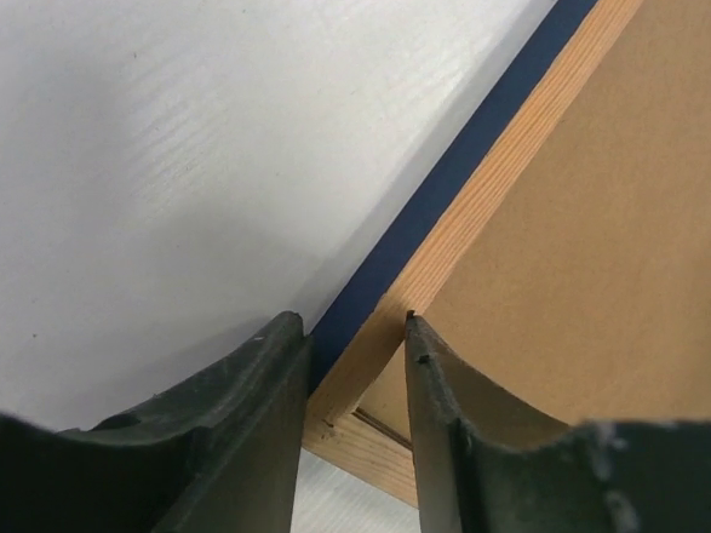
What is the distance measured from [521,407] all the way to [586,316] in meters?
0.140

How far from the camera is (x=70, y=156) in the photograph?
4.62 inches

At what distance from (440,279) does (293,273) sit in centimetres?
4.2

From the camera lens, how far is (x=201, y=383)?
0.093m

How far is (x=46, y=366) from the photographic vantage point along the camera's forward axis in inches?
4.91

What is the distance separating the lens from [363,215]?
15.6 cm

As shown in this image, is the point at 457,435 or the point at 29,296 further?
the point at 29,296

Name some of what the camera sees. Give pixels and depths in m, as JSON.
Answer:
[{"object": "wooden rail", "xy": [492, 175], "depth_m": 0.151}]

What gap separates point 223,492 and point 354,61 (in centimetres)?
11.4

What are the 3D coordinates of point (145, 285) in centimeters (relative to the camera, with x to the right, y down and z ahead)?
(-5.2, 0.5, 13.1)

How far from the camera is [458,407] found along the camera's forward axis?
0.262 feet

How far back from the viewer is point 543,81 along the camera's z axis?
0.153 m

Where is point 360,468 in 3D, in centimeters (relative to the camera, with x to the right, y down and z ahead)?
(0.2, 6.0, 15.5)

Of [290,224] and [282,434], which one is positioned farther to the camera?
[290,224]

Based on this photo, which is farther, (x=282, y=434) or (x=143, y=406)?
(x=282, y=434)

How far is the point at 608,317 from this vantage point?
0.694 ft

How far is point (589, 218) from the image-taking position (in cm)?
19.2

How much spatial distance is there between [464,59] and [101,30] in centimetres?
10.1
